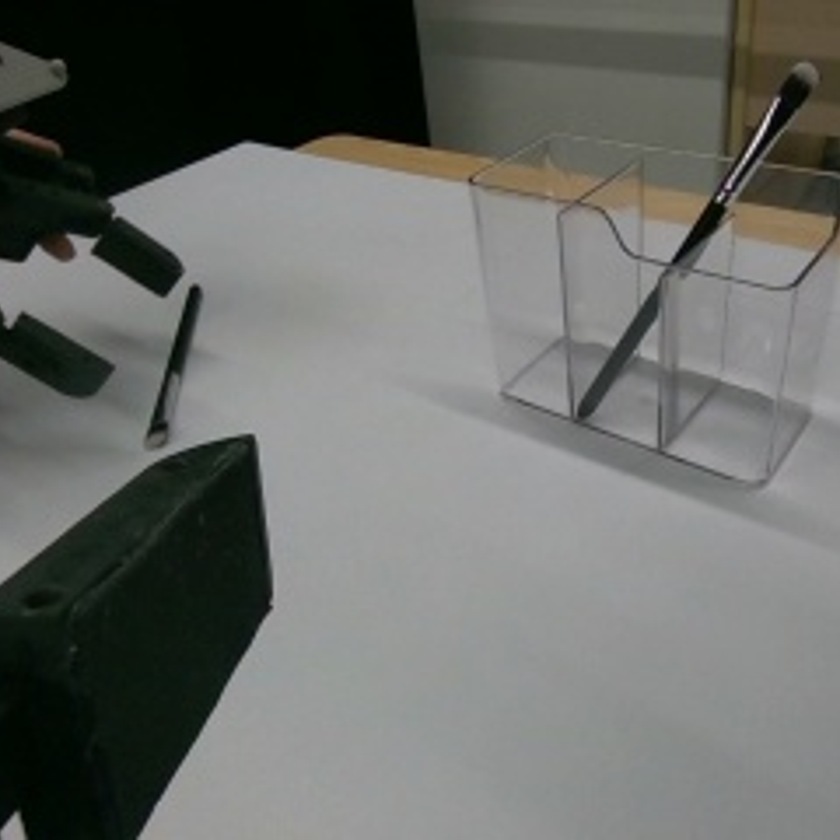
the organizer, width

roughly 12.9 cm

Checking: how far is the organizer from my camera right now?

roughly 27.7 cm

